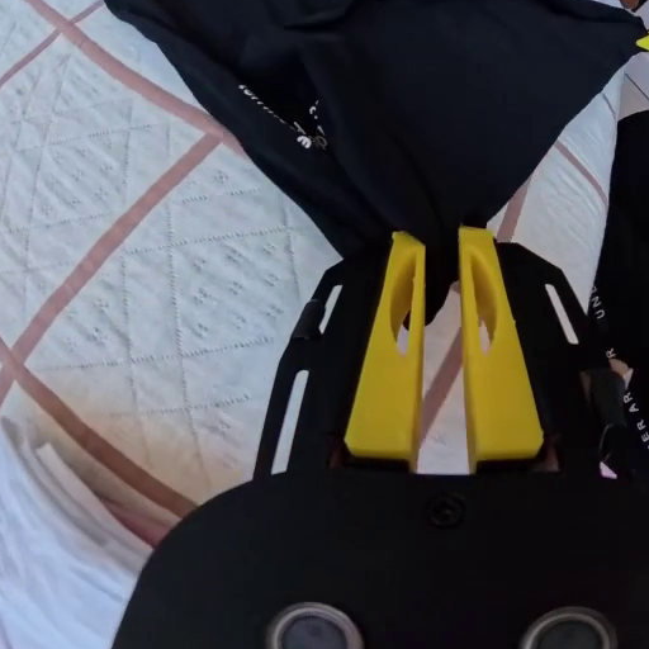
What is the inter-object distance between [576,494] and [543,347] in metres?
0.037

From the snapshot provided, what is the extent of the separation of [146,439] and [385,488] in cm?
16.3

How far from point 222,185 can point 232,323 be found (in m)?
0.081

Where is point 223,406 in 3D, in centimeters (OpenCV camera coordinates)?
(-5.3, 4.3, 18.7)

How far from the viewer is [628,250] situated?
1.249 feet

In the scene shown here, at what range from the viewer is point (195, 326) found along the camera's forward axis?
0.626ft

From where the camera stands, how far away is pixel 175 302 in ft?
0.625

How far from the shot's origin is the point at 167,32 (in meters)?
0.192

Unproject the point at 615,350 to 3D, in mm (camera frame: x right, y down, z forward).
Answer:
(377, 56, 370)

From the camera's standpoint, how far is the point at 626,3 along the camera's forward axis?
1.036 feet

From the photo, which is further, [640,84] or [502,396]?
[640,84]

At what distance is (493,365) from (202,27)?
0.989 feet

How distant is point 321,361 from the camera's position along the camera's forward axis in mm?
86

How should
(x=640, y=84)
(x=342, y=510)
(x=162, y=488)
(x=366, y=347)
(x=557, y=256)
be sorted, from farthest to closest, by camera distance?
(x=640, y=84) > (x=557, y=256) > (x=162, y=488) > (x=366, y=347) > (x=342, y=510)

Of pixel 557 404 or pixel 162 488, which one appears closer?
pixel 557 404

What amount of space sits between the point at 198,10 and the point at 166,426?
29.5 centimetres

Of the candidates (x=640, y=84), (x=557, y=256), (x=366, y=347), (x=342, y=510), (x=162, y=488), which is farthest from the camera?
(x=640, y=84)

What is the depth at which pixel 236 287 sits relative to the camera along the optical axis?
197mm

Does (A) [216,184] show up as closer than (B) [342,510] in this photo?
No

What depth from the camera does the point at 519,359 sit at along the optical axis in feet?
0.239

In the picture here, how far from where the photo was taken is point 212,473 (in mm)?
181

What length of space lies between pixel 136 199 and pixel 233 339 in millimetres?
101

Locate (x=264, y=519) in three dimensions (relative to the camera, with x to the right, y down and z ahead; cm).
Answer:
(-1.2, 3.3, 5.8)
